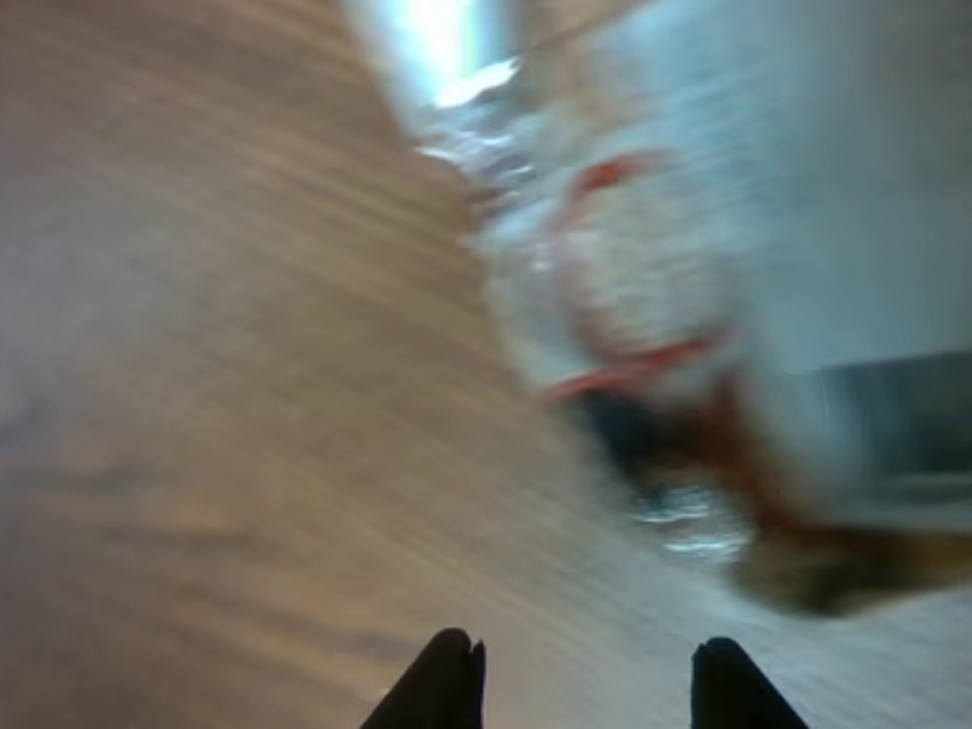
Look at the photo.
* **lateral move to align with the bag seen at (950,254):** right 3.7 cm
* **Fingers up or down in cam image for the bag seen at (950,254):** up
